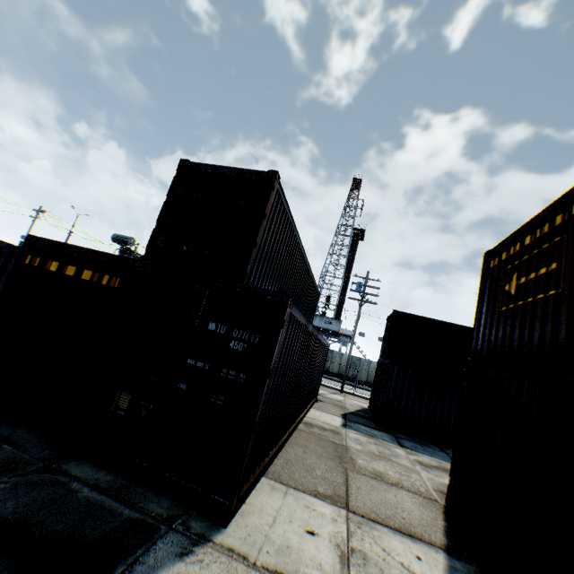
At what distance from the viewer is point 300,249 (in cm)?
1066

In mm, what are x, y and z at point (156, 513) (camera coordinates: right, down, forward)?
(-1559, 2705, 3428)

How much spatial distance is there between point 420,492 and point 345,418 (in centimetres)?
624

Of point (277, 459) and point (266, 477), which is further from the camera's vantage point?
point (277, 459)

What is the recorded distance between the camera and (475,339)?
271 inches

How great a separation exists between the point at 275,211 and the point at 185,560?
6.34 metres

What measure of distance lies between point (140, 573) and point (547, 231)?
741 cm

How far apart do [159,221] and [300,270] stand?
5.91 metres

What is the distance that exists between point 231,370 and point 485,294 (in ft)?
21.3

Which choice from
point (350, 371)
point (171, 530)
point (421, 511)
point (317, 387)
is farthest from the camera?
point (350, 371)

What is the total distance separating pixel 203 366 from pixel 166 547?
1928 mm

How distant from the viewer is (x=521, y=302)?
5.42 metres

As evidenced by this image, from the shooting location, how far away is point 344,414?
13.3 m

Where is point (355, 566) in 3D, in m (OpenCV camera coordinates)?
(0.83, 3.39, 3.48)

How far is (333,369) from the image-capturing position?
3803 cm

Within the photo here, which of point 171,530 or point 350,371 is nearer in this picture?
point 171,530

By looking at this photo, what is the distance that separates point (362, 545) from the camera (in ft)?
12.9

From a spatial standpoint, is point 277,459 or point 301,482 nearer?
point 301,482

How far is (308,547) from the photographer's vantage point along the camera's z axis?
3584mm

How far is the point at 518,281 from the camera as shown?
573 cm

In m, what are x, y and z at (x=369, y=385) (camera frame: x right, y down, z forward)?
(10.60, 12.55, 36.69)

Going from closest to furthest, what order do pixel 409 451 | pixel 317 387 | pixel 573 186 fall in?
1. pixel 573 186
2. pixel 409 451
3. pixel 317 387

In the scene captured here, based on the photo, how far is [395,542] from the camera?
4.22 meters
